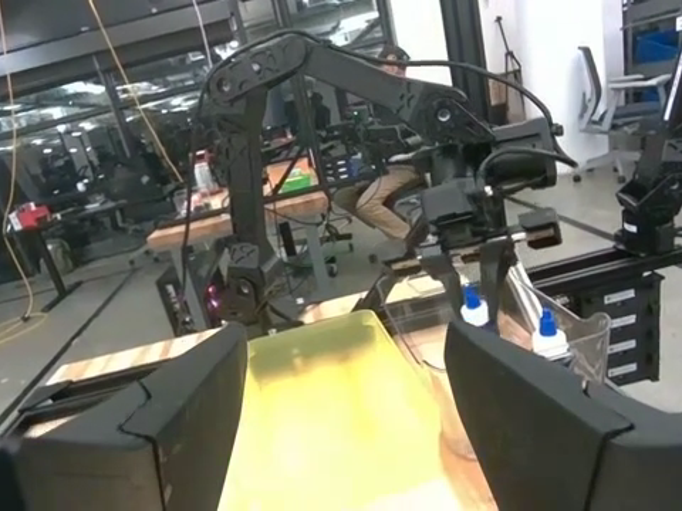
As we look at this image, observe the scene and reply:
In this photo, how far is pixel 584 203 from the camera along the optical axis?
3465 mm

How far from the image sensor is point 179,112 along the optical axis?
4258 mm

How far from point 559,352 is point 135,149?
4535 mm

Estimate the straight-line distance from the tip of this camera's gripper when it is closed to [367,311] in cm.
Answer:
52.1

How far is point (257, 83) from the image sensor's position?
0.528m

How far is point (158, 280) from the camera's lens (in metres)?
2.515

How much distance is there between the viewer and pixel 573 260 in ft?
2.448

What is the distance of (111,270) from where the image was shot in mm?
4567

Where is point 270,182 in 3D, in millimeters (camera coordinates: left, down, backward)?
(324, -333, -2086)

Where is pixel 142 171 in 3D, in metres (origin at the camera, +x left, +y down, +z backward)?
(1.906, -0.811, -4.296)

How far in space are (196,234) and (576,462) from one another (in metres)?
1.972

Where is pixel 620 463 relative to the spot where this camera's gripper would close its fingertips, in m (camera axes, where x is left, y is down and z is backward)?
(-0.031, 0.005, 0.052)

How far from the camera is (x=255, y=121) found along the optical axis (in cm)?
56.8

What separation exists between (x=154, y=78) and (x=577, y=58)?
3688mm

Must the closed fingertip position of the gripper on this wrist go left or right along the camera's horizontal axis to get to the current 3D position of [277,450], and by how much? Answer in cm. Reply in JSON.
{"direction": "left", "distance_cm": 7.3}

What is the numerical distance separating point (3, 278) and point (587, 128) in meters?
5.616

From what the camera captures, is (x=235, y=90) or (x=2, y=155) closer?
(x=235, y=90)

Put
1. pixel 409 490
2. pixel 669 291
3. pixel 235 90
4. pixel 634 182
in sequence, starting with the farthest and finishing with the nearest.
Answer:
1. pixel 669 291
2. pixel 634 182
3. pixel 235 90
4. pixel 409 490

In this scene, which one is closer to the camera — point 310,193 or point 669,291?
point 310,193

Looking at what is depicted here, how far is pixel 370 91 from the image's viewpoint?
514 millimetres

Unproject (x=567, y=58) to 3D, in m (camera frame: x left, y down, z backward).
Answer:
(-1.871, -1.632, -3.938)

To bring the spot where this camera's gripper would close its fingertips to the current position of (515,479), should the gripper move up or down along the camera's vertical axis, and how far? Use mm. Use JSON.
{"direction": "down", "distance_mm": 18}

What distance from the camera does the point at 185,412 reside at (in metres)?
0.065

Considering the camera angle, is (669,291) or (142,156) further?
(142,156)

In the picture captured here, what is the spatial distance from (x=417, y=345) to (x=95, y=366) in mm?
563

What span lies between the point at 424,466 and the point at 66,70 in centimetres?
478.7

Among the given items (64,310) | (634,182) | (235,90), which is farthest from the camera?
(64,310)
